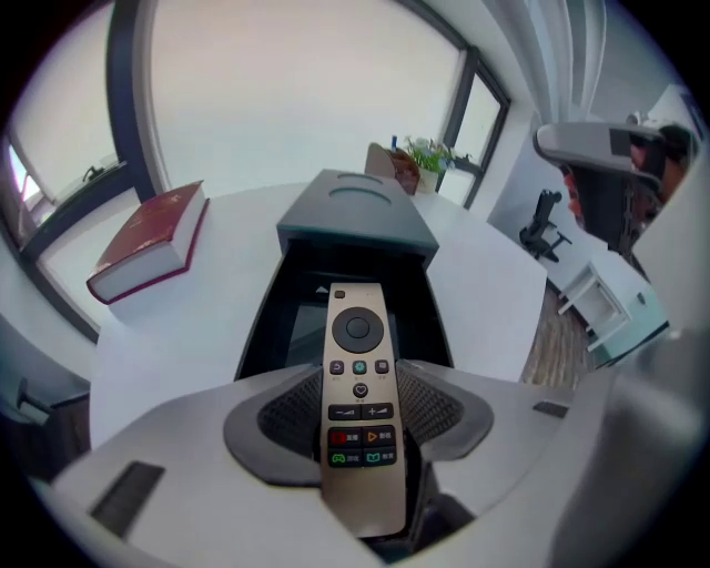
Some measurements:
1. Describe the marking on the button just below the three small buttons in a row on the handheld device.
It has a heart symbol on it.
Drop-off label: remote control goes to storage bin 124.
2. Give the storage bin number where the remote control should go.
bin 124
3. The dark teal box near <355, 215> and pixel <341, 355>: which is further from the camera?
dark teal box near <355, 215>
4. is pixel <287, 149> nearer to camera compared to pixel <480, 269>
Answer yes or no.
no
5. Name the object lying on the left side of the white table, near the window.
a thick hardcover book
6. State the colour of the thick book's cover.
dark red
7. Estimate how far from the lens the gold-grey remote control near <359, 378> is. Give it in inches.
3.7
